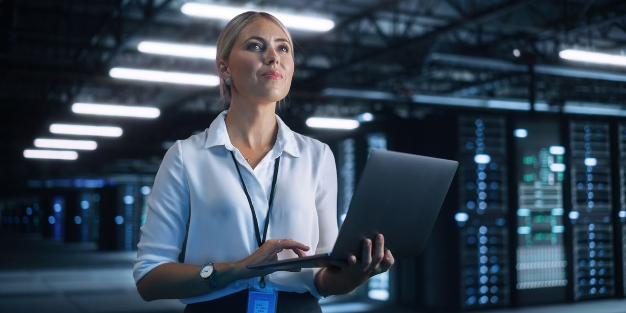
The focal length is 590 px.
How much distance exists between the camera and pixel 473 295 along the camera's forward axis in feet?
23.0

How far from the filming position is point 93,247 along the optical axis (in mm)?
25328

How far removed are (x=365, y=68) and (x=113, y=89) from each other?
7.44m

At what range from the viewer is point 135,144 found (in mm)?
16641

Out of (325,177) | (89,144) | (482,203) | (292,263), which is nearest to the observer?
(292,263)

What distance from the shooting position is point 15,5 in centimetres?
1000

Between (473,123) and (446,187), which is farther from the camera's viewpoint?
(473,123)

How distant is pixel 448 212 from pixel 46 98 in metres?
11.9

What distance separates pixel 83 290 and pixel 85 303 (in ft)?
6.20

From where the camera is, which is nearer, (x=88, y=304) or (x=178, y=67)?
(x=88, y=304)

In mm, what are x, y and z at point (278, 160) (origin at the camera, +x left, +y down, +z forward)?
(78, 10, 1341)

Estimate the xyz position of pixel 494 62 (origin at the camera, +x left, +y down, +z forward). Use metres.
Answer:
(-3.65, -1.90, 11.88)

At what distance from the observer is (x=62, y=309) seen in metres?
7.78

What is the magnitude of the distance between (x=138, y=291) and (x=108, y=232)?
23.2 meters

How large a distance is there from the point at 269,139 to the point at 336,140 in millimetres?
6560

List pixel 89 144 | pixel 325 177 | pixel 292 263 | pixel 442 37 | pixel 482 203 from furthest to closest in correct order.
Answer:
pixel 89 144, pixel 442 37, pixel 482 203, pixel 325 177, pixel 292 263

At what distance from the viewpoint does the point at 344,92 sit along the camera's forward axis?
16.4 meters

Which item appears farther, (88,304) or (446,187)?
(88,304)

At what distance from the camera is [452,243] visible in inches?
275

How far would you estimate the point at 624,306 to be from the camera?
24.5ft

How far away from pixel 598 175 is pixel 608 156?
29cm

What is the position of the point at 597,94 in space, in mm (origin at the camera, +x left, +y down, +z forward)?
(-9131, -1992, 19016)

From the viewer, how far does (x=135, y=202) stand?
23016mm
